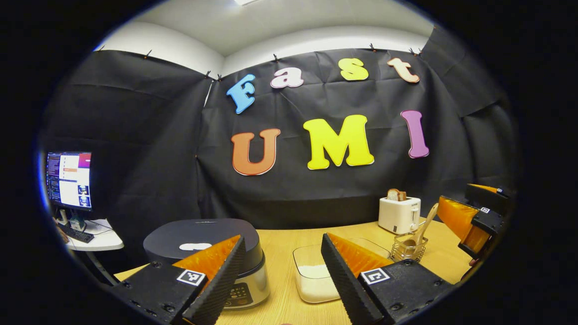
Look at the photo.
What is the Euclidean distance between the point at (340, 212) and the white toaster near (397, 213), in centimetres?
31.3 cm.
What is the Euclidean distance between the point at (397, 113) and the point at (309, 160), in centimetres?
57.5 cm.
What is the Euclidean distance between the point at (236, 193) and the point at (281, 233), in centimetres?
36.5 cm.
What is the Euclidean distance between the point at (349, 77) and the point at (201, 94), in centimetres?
109.8 cm.
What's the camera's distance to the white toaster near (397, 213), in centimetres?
48.0 cm.
